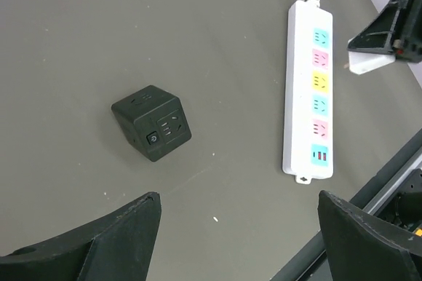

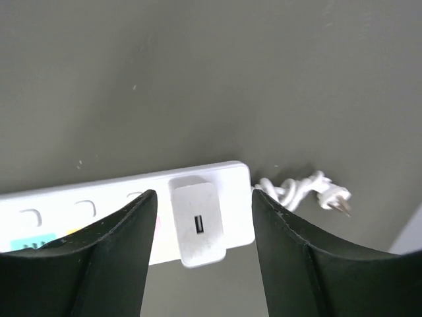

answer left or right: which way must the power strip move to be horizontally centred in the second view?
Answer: Right.
